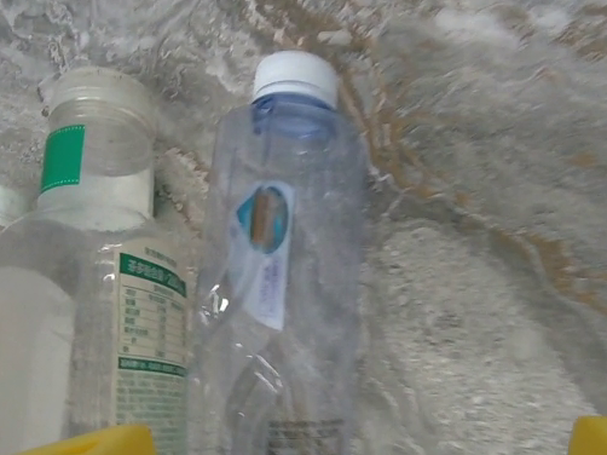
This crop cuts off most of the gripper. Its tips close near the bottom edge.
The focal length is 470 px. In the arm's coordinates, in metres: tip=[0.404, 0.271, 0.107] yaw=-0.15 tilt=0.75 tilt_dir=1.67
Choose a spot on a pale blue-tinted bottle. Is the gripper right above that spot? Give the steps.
Pale blue-tinted bottle: pixel (285, 289)
Going straight down, the gripper lands at: (413, 423)
Error right in the image ≈ -0.035 m
Error up in the image ≈ 0.042 m
Image right, in the arm's axes = (cos(yaw), sin(yaw)) = (cos(-0.15), sin(-0.15)) = (0.989, -0.149)
Image up, in the arm's axes = (-sin(yaw), cos(yaw)) = (0.149, 0.989)
Move = error right × image right + error up × image up = -0.035 × (0.989, -0.149) + 0.042 × (0.149, 0.989) = (-0.028, 0.047) m
Target = tip + move = (0.404, 0.271) + (-0.028, 0.047) = (0.376, 0.318) m
Length of the move = √((-0.028)² + 0.047²) = 0.055 m
Lined up (within 0.02 m)? 0.055 ≥ 0.02, so no
